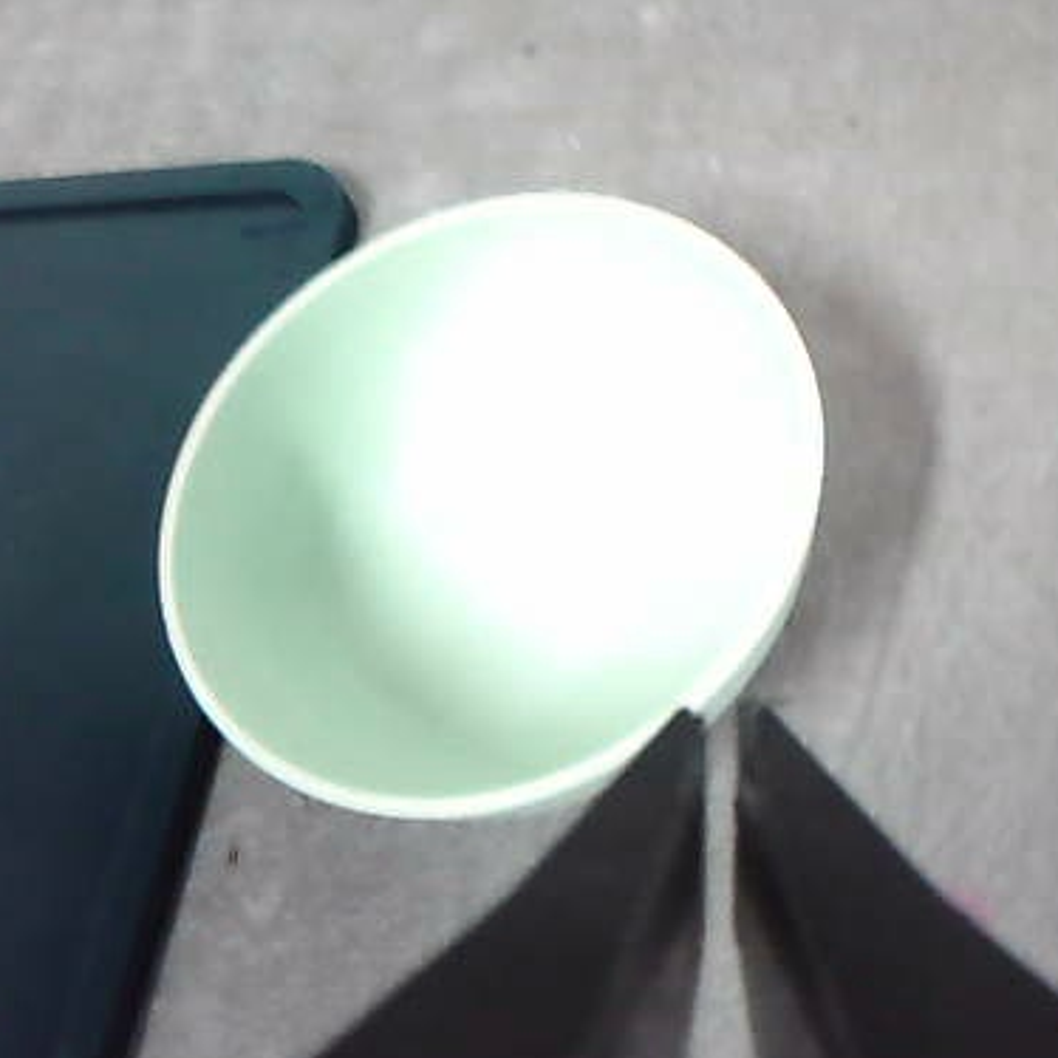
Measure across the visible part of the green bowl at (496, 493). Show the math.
Actual size ≈ 13.5 cm
Edge pixels: (189, 687), (796, 328)
Size in the image = sqrt((796 - 189)^2 + (687 - 328)^2) = 705 px
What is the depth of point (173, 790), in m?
0.289
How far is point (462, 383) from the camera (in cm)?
32.1
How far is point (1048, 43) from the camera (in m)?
0.350
